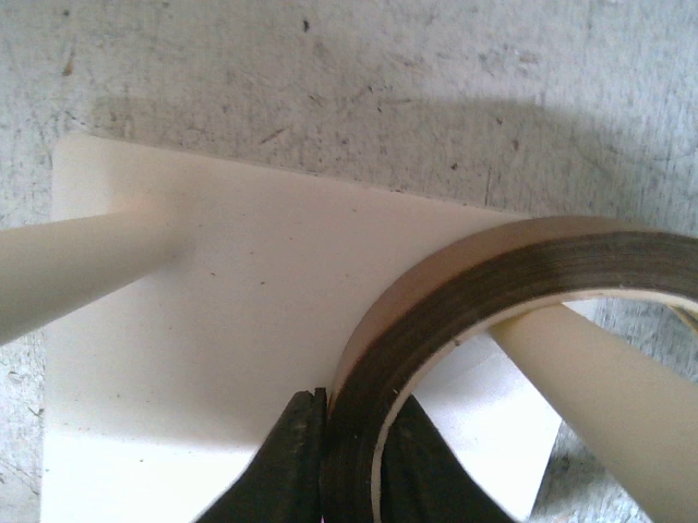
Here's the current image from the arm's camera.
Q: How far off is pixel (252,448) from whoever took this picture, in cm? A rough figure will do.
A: Along the camera's viewing axis, pixel (252,448) is 10 cm out.
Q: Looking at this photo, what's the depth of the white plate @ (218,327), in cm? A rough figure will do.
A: The camera is separated from the white plate @ (218,327) by 9 cm.
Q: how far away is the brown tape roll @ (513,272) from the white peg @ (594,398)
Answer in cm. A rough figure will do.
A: Measured point to point, the white peg @ (594,398) and the brown tape roll @ (513,272) are 2 cm apart.
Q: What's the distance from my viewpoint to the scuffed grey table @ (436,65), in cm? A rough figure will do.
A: The camera sees the scuffed grey table @ (436,65) at a depth of 10 cm.
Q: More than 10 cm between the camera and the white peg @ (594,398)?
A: no
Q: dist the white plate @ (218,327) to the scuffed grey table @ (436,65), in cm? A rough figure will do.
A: The vector from the white plate @ (218,327) to the scuffed grey table @ (436,65) has a length of 8 cm.
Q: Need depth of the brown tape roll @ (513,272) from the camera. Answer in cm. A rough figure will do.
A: In camera coordinates, the brown tape roll @ (513,272) has a depth of 7 cm.
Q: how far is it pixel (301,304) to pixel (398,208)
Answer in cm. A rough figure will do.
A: The segment joining pixel (301,304) and pixel (398,208) has a length of 3 cm.
